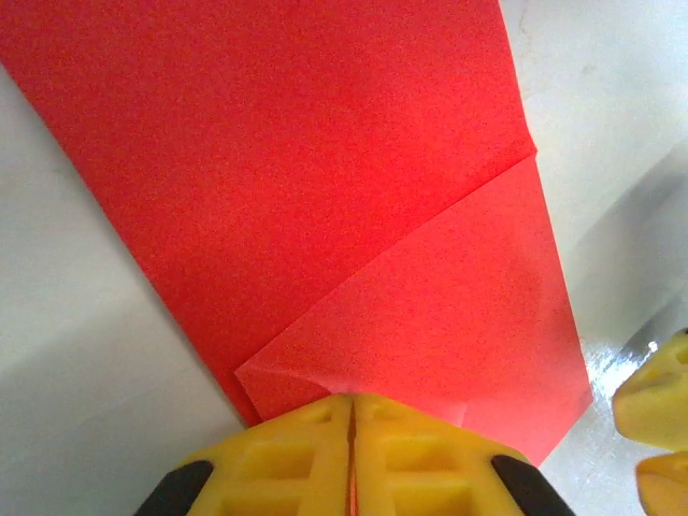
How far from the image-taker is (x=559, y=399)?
0.139 meters

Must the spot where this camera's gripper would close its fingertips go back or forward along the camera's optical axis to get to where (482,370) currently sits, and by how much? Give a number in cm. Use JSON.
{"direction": "forward", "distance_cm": 2.3}

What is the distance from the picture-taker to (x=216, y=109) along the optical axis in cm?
7.2

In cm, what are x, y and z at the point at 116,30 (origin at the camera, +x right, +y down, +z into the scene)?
(-3.4, -3.4, 6.3)

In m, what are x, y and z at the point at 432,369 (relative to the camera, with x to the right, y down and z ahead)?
(0.022, 0.028, 0.107)

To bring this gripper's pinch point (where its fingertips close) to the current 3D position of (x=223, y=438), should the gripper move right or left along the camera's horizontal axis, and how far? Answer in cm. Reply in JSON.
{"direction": "left", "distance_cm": 2.5}

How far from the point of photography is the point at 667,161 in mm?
154

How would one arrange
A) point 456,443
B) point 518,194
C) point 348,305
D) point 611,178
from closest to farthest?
point 456,443
point 348,305
point 518,194
point 611,178

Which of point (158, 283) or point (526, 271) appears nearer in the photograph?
point (158, 283)

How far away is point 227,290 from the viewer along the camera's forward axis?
0.077 m

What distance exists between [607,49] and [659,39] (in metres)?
0.030

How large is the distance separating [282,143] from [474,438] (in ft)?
0.202

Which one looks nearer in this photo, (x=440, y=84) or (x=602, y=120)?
(x=440, y=84)

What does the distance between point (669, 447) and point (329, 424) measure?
122 millimetres

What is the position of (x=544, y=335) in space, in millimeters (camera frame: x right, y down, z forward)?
(62, 24, 130)

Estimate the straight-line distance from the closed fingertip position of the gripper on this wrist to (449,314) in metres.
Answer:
0.035

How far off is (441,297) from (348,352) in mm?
28

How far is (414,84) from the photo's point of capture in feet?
0.301

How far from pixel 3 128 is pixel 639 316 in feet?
0.637

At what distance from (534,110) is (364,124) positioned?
5.5 centimetres

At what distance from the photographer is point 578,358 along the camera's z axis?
142 millimetres

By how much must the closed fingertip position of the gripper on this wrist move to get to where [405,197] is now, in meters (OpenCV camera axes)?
(0.012, -0.048, 0.001)

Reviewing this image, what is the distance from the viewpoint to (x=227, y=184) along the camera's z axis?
7.5 centimetres

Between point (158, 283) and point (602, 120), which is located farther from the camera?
point (602, 120)

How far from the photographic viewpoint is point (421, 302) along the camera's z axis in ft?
0.334

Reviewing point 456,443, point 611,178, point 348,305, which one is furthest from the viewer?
point 611,178

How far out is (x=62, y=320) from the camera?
65 mm
